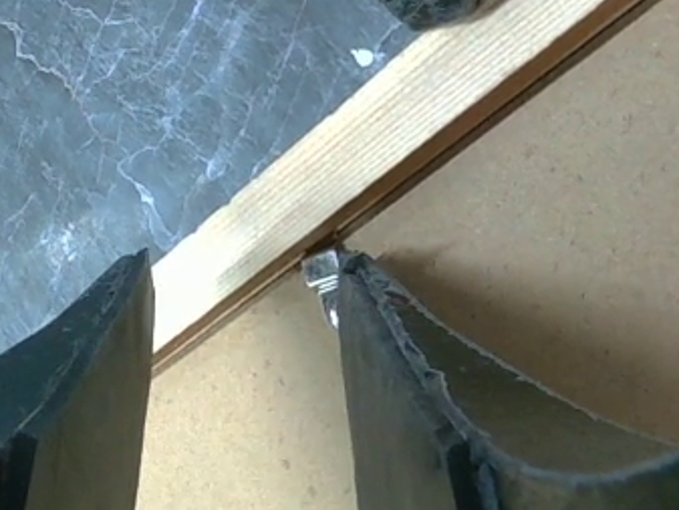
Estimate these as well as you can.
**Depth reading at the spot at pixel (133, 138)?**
201 mm

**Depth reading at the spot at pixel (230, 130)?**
184 mm

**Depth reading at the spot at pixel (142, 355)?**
125 mm

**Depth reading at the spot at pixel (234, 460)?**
175 mm

